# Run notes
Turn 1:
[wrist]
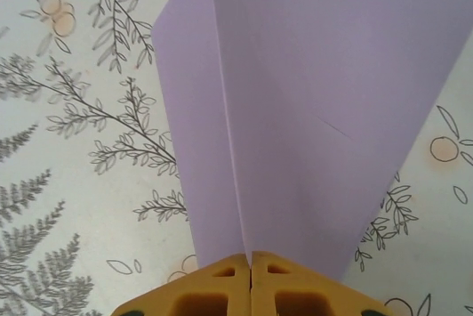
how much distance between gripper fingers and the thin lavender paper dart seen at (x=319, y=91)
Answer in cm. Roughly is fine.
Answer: about 6 cm
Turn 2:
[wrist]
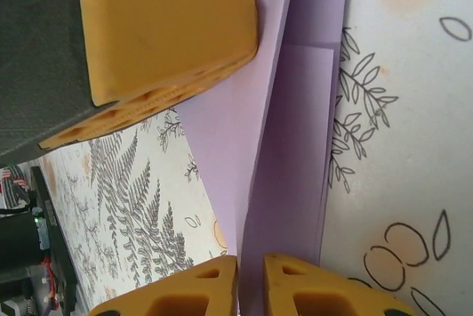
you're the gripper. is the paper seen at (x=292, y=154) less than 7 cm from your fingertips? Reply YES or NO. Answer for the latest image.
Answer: YES
